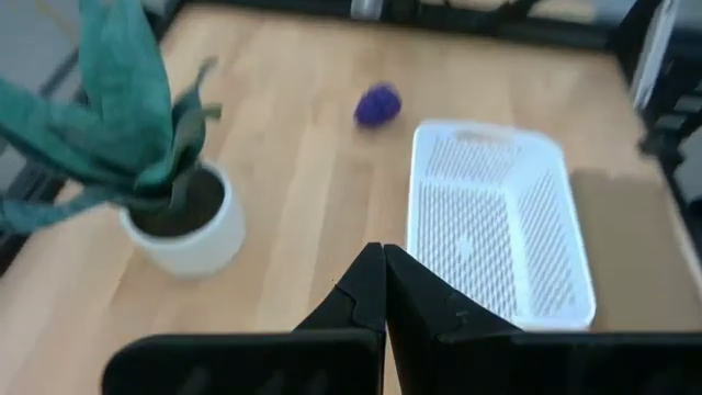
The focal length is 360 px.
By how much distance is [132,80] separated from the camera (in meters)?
0.259

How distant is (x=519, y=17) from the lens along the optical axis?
587 mm

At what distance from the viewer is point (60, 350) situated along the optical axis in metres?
0.314

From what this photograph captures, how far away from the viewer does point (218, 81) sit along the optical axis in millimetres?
498

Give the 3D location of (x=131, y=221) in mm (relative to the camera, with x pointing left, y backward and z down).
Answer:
(191, -302, 17)

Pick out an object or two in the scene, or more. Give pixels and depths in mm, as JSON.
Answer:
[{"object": "tupperware", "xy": [499, 221], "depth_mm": 402}]

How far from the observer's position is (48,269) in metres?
0.350

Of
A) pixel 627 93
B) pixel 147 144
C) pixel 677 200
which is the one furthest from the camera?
pixel 627 93

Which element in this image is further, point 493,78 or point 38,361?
point 493,78

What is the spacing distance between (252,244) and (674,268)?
1.464ft

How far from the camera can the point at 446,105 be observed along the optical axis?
49.7 centimetres

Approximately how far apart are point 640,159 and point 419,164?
310 mm

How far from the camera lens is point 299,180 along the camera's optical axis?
42.1cm

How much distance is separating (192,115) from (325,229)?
21.9 cm

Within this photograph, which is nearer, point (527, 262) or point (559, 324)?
point (559, 324)

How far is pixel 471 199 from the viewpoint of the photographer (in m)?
0.416

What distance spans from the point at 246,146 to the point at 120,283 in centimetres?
20.2

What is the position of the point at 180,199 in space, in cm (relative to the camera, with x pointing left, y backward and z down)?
(14.5, -29.6, -0.2)
